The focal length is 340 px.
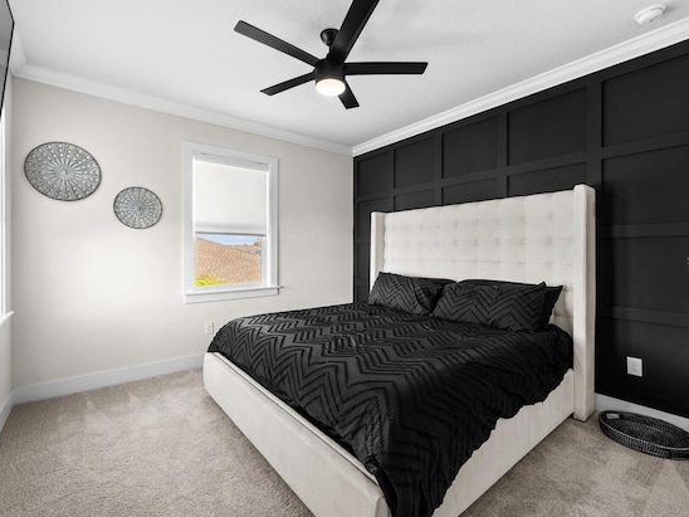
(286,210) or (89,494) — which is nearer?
(89,494)

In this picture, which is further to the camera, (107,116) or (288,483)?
(107,116)

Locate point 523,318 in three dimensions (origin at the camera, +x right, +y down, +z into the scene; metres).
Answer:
(1.24, 0.42, 2.44)

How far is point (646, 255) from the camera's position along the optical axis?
2.49 metres

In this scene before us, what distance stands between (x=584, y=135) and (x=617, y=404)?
2.05 metres

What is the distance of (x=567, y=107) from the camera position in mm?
2870

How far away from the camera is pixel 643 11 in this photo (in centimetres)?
219

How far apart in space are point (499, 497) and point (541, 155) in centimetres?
261

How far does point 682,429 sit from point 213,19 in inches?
157

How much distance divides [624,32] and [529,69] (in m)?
0.59

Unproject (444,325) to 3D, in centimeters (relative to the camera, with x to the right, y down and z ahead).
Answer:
(74, 50, 259)

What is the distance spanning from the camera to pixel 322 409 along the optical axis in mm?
1560

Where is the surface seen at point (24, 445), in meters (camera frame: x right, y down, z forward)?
(-1.95, 1.14, 2.00)

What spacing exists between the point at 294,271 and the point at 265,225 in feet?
2.17

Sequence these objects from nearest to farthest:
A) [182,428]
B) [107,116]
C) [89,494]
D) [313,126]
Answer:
1. [89,494]
2. [182,428]
3. [107,116]
4. [313,126]

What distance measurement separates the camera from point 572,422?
248cm

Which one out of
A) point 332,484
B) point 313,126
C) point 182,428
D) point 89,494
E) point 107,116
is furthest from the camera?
point 313,126

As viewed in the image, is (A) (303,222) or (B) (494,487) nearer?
(B) (494,487)

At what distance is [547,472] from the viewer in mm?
1896

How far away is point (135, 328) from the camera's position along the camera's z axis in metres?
3.09

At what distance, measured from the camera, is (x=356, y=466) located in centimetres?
137

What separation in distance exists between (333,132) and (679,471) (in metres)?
3.98

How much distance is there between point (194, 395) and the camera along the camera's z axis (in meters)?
2.78
